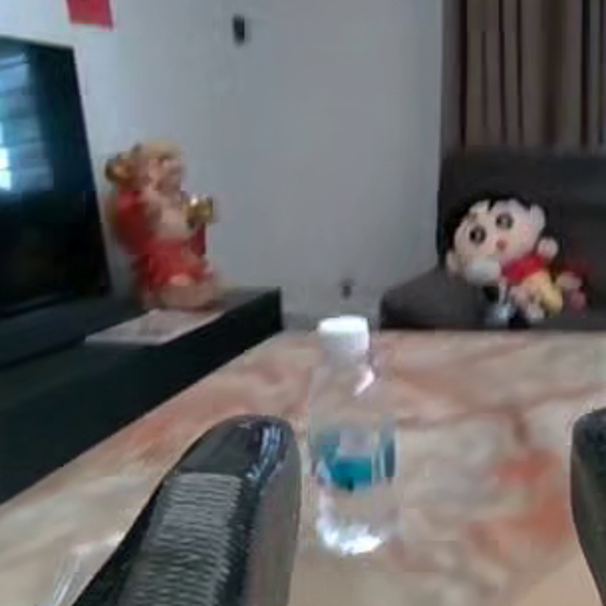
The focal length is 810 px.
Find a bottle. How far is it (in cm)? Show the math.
Position in the image: (352, 412)
Edges: (348, 316), (354, 553)
Apparent span = √((354 − 348)² + (553 − 316)²) = 237 px
Physical span ≈ 14.1 cm
Depth = focal length × physical span ÷ apparent span = 810 × 14.1 ÷ 237 = 48.2 cm
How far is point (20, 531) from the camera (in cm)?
53.9
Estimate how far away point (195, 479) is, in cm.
7.6
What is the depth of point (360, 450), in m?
0.466
